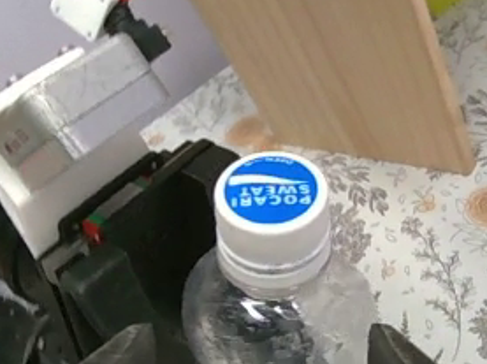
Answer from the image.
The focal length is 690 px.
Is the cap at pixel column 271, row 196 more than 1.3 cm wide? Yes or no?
yes
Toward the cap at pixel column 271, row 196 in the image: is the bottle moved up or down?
up
